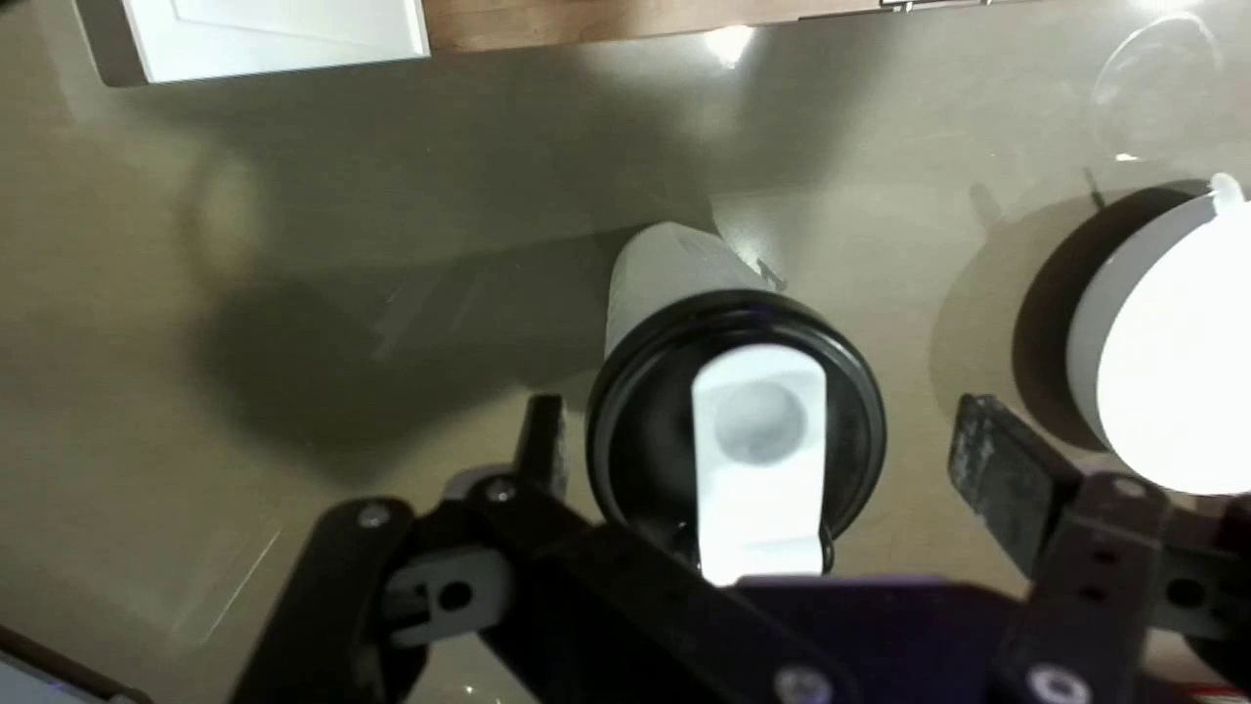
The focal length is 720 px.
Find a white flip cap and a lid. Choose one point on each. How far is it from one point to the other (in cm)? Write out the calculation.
White flip cap: at (757, 389), depth ~ 19.5 cm
Lid: at (640, 414), depth ~ 21.3 cm
Difference across the image ~ 3.3 cm
Depth difference = 21.3 - 19.5 = 1.8 cm
Distance = sqrt(difference across the image**2 + depth difference**2) = sqrt(3.3**2 + 1.8**2) = 3.8 cm
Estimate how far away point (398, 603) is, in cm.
10.0
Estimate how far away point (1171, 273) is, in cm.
33.8
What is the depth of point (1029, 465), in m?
0.132
